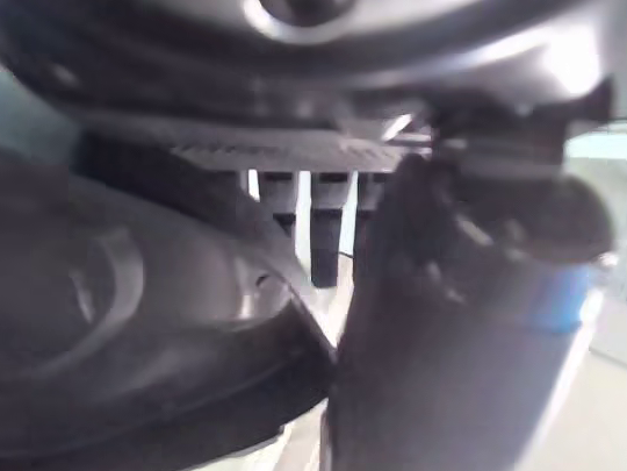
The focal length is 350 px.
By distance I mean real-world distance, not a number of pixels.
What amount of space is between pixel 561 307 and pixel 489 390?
0.055ft

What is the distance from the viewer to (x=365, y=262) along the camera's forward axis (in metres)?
0.065

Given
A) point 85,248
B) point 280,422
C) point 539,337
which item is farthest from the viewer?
point 280,422

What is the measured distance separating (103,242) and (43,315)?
27 millimetres

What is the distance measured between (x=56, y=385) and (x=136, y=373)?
0.068 feet

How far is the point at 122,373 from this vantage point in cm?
9.4

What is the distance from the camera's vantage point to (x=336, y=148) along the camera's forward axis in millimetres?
61

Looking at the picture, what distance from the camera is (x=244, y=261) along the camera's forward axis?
0.083 meters

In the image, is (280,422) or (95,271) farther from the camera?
(280,422)

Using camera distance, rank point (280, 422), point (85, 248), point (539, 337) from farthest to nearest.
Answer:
1. point (280, 422)
2. point (85, 248)
3. point (539, 337)

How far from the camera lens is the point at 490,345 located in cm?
5.0

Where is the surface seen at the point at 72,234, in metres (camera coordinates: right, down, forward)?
(-0.049, 0.000, 0.069)

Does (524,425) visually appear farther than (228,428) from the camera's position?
No

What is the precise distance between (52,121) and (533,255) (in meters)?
0.078

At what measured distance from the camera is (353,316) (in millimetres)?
68

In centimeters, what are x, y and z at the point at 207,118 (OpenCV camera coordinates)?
(-1.7, -1.8, 5.4)

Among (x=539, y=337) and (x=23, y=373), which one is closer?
(x=539, y=337)

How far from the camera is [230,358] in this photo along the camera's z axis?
104 millimetres

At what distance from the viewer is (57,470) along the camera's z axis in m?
0.098

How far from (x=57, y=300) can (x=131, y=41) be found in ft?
0.209

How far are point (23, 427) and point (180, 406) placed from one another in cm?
4.2

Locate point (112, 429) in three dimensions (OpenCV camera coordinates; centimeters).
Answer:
(-6.2, 6.0, 10.4)

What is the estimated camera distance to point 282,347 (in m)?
0.108
